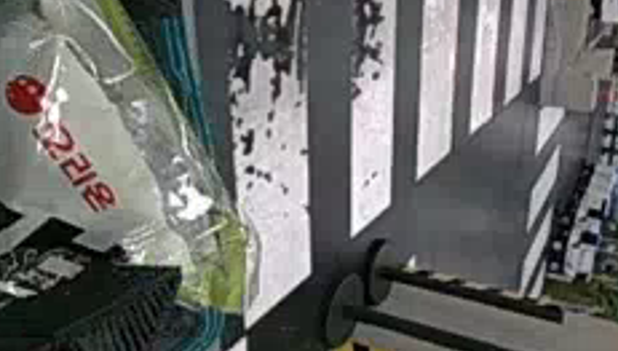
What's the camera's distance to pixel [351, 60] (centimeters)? It's about 226.7 centimeters away.
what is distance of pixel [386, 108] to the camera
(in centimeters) The depth is 263.2 centimeters.
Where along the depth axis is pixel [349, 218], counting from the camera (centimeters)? About 249.6 centimeters.
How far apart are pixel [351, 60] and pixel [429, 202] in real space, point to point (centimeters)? Around 140.0 centimeters, point to point.
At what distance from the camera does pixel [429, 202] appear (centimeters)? Roughly 340.1 centimeters from the viewpoint.
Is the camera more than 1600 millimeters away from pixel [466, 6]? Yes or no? yes
